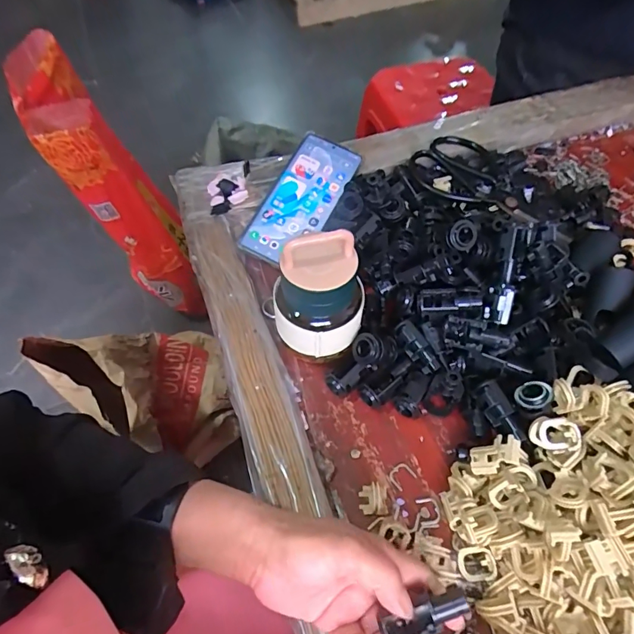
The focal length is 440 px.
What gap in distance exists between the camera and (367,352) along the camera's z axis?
0.369m

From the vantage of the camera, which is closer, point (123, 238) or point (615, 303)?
point (615, 303)

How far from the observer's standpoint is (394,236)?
1.351ft

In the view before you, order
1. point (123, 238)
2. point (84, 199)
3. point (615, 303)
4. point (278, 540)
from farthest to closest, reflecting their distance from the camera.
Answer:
1. point (123, 238)
2. point (84, 199)
3. point (615, 303)
4. point (278, 540)

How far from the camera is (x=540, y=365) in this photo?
0.352 meters

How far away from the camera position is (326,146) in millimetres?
490

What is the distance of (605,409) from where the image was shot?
1.016 ft

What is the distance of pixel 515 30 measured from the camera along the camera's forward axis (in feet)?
1.980

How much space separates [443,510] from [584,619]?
10.4 cm

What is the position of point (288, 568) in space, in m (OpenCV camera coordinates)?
(-0.016, 0.142, 0.247)

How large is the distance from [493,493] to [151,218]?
819mm

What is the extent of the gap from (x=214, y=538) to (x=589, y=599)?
0.233m

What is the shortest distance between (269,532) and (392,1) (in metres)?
2.433

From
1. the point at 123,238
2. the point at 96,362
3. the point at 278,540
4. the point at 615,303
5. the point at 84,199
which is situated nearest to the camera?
the point at 278,540

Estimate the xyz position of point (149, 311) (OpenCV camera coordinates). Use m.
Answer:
(-0.514, -0.017, 1.344)

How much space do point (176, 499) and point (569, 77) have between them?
68.2cm

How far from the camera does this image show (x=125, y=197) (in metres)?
0.807

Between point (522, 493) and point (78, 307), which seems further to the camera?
point (78, 307)

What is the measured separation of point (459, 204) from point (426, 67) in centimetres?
78.5

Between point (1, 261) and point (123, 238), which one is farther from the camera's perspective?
point (1, 261)

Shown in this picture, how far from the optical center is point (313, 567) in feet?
0.794

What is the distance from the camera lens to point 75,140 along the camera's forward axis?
693mm

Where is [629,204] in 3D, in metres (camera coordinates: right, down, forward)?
(0.366, -0.131, 0.511)
